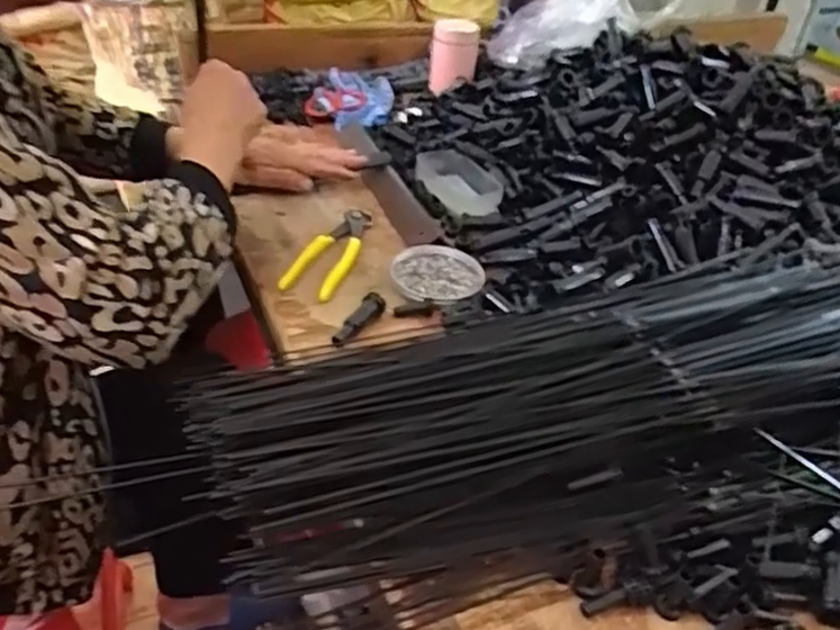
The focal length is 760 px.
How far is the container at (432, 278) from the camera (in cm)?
76.2
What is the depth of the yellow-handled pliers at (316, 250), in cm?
78.7
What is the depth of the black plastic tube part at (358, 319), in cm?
68.7
